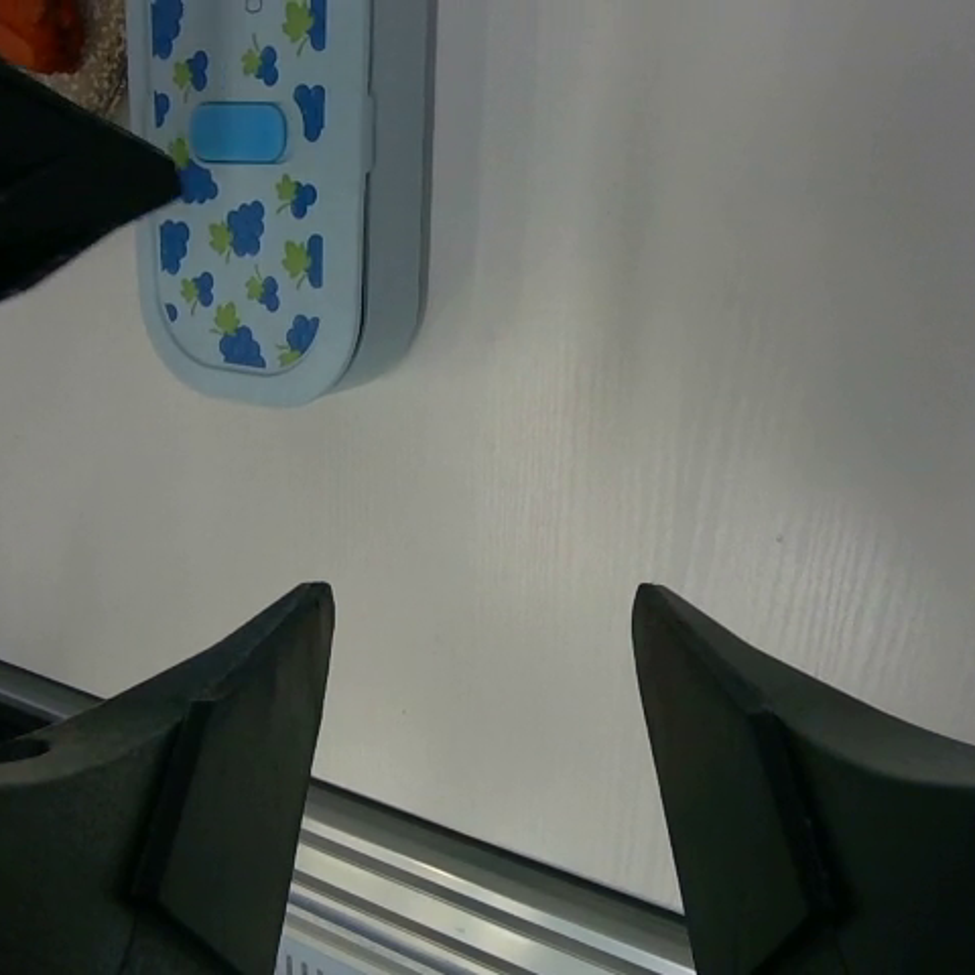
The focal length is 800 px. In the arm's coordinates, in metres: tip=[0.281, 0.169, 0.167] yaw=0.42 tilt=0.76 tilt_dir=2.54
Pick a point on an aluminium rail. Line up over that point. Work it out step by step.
Aluminium rail: pixel (441, 874)
Going straight down, the gripper lands at: (677, 455)
Error right in the picture ≈ -0.103 m
Error up in the picture ≈ -0.216 m
Picture right, in the arm's axes = (cos(yaw), sin(yaw)) = (cos(0.42), sin(0.42)) = (0.913, 0.408)
Picture up, in the arm's axes = (-sin(yaw), cos(yaw)) = (-0.408, 0.913)
Move = error right × picture right + error up × picture up = -0.103 × (0.913, 0.408) + (-0.216) × (-0.408, 0.913) = (-0.006, -0.239) m
New position = tip + move = (0.281, 0.169) + (-0.006, -0.239) = (0.275, -0.070) m
Distance to move = √((-0.006)² + (-0.239)²) = 0.239 m
Lined up before the move (within 0.02 m)? 0.239 ≥ 0.02, so no
